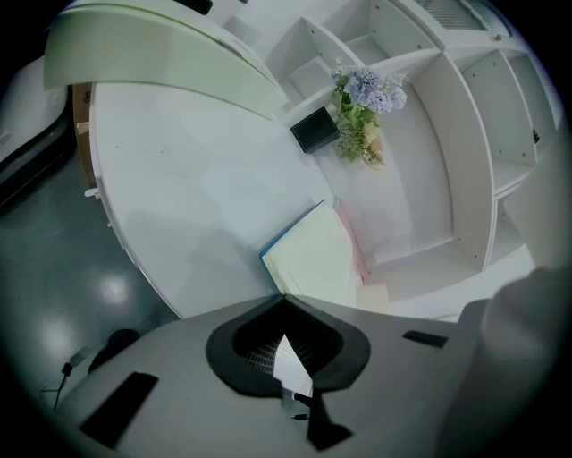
[request] Find the distance between the surface at (331, 161) and the camera. I need it in centimeters. Tell me briefly.
[reply] About 47.4 cm from the camera.
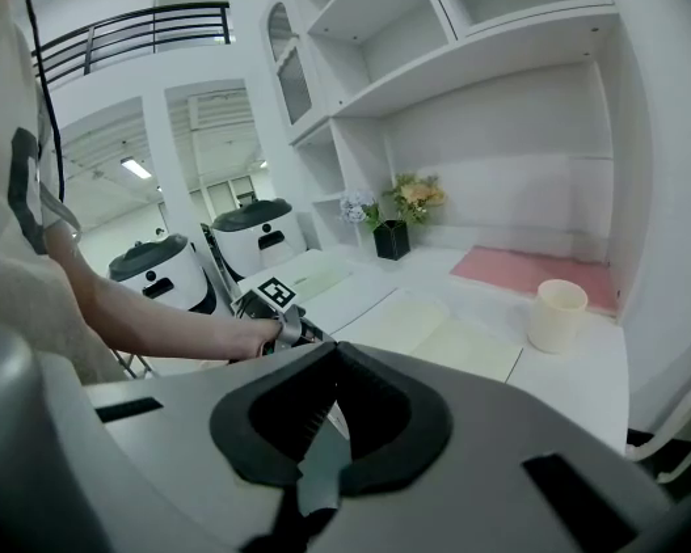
[request] Find the distance between the surface at (420, 341) and the camera. I need it in centimeters. Tell me briefly.
[reply] About 34.8 cm from the camera.
